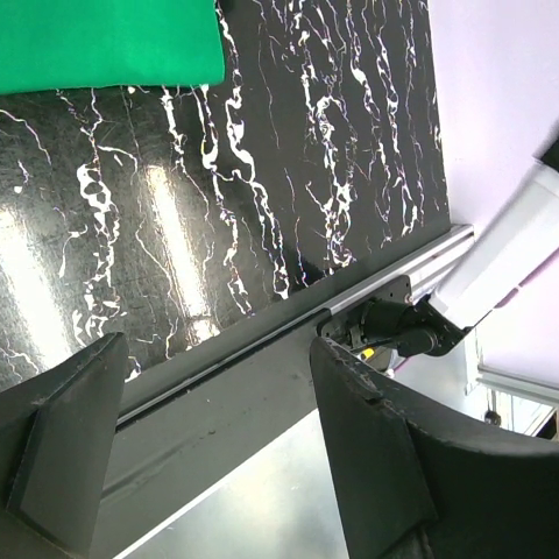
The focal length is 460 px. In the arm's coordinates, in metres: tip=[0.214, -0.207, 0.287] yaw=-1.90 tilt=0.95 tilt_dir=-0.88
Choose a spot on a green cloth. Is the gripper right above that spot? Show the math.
Green cloth: at (21, 46)
Where the gripper would land: (20, 277)
Gap right in the image ≈ -0.001 m
Gap up in the image ≈ 0.173 m
Image right, in the arm's axes = (cos(yaw), sin(yaw)) = (cos(-1.90), sin(-1.90)) = (-0.323, -0.946)
Image up, in the arm's axes = (-sin(yaw), cos(yaw)) = (0.946, -0.323)
Move = gap right × image right + gap up × image up = -0.001 × (-0.323, -0.946) + 0.173 × (0.946, -0.323) = (0.164, -0.055) m
Goal = tip + move = (0.214, -0.207) + (0.164, -0.055) = (0.378, -0.262) m
Distance to move = √(0.164² + (-0.055)²) = 0.173 m
Lined up (within 0.02 m)? 0.173 ≥ 0.02, so no
